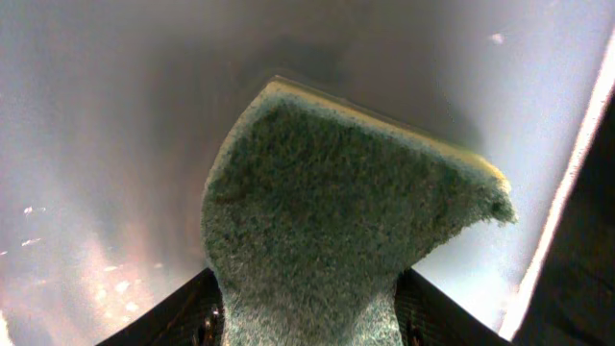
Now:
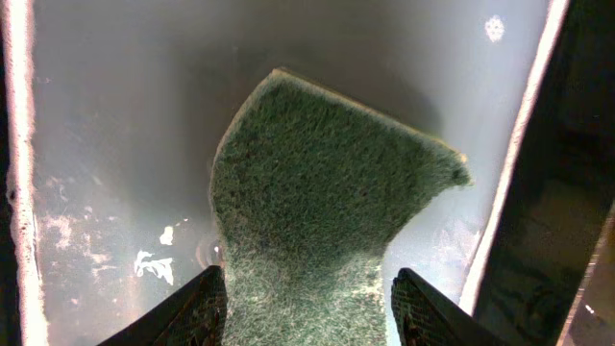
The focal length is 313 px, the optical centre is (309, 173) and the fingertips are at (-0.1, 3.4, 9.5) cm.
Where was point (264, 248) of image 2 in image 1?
[269, 297]
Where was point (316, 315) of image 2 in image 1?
out of view
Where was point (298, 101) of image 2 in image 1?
[302, 126]
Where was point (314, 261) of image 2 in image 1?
[330, 314]
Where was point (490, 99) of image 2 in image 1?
[545, 107]
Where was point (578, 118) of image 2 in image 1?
out of view
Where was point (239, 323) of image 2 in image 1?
out of view
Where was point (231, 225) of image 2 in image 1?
[228, 271]
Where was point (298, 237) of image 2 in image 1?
[309, 288]
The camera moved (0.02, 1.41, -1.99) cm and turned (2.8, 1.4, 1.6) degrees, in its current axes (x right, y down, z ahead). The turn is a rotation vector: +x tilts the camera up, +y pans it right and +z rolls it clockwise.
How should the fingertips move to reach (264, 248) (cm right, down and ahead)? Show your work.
In image 1: (269, 297)
Lens distortion: small
With the camera's turn undone = (269, 297) rotated by (-2.8, -1.4, -1.6) degrees = (264, 317)
Shift in y = 317 - 248 = 69 px
Pixels from centre = 317 - 173 = 144 px
Depth = (focal length × move down - pixels from centre × move ahead) / shift = (313 × 1.41 - 144 × (-1.99)) / 69 = (441.33 - (-286.56)) / 69 = 727.89 / 69 = 10.5 cm
Right of the camera = (x - centre x) × depth / focal length = (264 - 309) × 10.5 / 313 = -1.5 cm
Down from the camera = (y - centre y) × depth / focal length = (248 - 173) × 10.5 / 313 = 2.5 cm
Offset = (right, down, depth) - fingertips = (-1.5, 2.5, 10.5) - (-0.1, 3.4, 9.5) = (-1.4, -0.9, 1.0) cm
Between the fingers? maybe
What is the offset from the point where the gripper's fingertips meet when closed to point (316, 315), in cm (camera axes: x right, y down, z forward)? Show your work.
In image 1: out of view, so can't triangulate
Depth ≈ 11.5 cm
Right of the camera = (x - centre x) × depth / focal length = (316 - 309) × 11.5 / 313 = 0.3 cm
Down from the camera = (y - centre y) × depth / focal length = (315 - 173) × 11.5 / 313 = 5.2 cm
Offset = (right, down, depth) - fingertips = (0.3, 5.2, 11.5) - (-0.1, 3.4, 9.5) = (0.4, 1.8, 2.0) cm
Between the fingers? no
